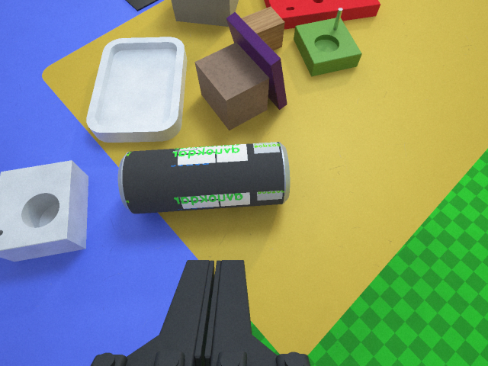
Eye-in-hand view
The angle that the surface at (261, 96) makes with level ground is 90 degrees.
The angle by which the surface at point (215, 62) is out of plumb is 90 degrees.
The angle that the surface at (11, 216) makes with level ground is 0 degrees.
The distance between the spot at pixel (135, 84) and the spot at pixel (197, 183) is 16.6 cm.
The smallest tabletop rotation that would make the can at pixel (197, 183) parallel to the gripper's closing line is 3 degrees.
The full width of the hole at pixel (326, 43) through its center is 2.7 cm.
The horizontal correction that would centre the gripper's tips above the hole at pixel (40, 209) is 17.0 cm.
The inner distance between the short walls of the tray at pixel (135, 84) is 11.3 cm.
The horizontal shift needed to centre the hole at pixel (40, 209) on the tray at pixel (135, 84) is 15.8 cm.
